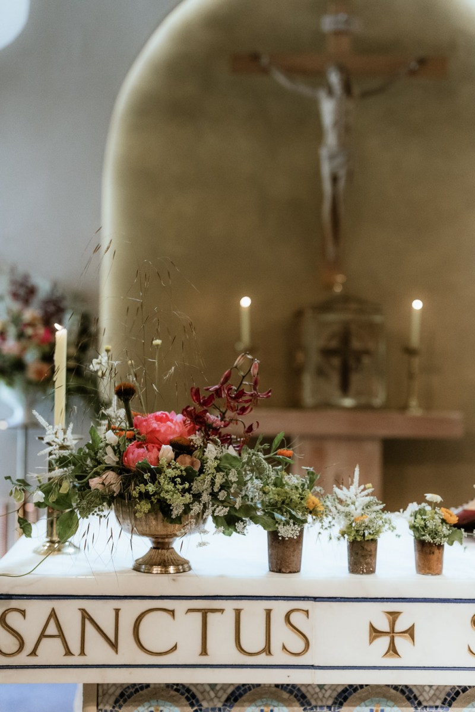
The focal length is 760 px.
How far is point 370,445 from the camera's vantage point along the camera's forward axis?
4.40m

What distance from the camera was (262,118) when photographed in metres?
4.93

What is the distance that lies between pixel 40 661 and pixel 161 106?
3.98m

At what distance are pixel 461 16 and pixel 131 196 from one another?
2.44 metres

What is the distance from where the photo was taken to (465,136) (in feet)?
16.3

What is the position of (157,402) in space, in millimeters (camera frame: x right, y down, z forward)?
(-202, 117, 1917)

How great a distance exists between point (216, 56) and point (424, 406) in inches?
103

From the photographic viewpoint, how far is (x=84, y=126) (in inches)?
186

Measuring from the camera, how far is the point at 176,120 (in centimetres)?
488

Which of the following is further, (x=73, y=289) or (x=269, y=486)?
(x=73, y=289)

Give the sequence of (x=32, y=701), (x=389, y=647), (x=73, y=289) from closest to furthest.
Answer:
1. (x=389, y=647)
2. (x=32, y=701)
3. (x=73, y=289)

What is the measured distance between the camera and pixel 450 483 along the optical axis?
4816 millimetres

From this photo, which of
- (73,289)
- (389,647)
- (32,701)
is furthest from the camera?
(73,289)

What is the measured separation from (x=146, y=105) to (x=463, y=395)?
274 centimetres

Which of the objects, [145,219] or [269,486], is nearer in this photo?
[269,486]

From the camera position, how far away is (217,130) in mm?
4898

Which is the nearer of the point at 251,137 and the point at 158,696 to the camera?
the point at 158,696

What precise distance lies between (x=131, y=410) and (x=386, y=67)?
378 centimetres

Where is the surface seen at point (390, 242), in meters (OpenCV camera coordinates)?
(0.99, -0.74, 4.94)

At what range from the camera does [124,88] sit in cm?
481

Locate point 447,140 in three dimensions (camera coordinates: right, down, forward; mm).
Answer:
(1366, -1397, 4961)

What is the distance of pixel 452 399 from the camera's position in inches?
193

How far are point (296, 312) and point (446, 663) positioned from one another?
329cm
